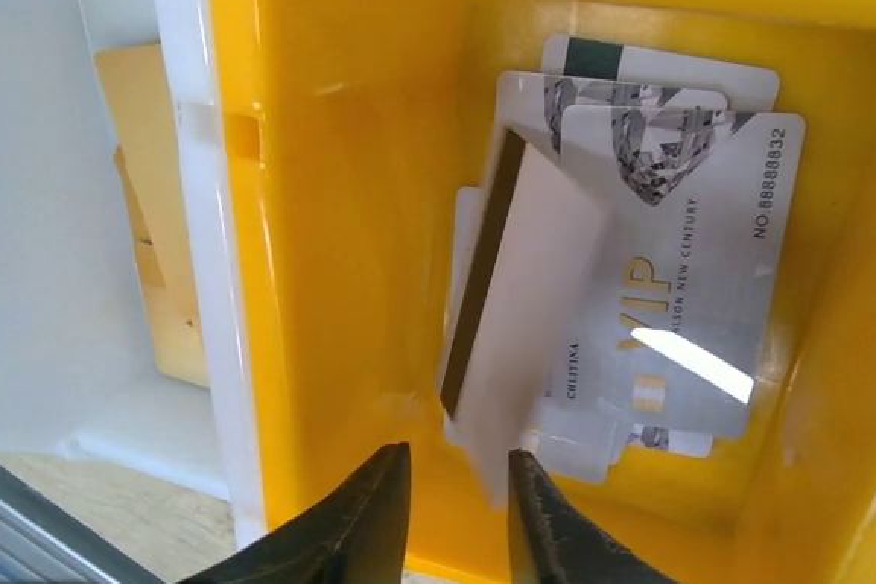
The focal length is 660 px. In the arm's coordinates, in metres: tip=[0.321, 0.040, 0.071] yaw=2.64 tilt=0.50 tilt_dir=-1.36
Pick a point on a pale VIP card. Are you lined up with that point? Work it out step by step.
Pale VIP card: pixel (689, 169)
Spot straight below the gripper: (512, 378)
Offset right in the image ≈ 0.039 m
Offset up in the image ≈ 0.059 m
Image right, in the arm's axes = (cos(yaw), sin(yaw)) = (cos(2.64), sin(2.64)) = (-0.877, 0.481)
Image up, in the arm's axes = (-sin(yaw), cos(yaw)) = (-0.481, -0.877)
Move = offset right * image right + offset up * image up = 0.039 * (-0.877, 0.481) + 0.059 * (-0.481, -0.877) = (-0.063, -0.033) m
Goal = tip + move = (0.321, 0.040) + (-0.063, -0.033) = (0.258, 0.007) m
Distance to move = sqrt((-0.063)^2 + (-0.033)^2) = 0.071 m
Lined up (within 0.02 m)? 0.071 >= 0.02, so no
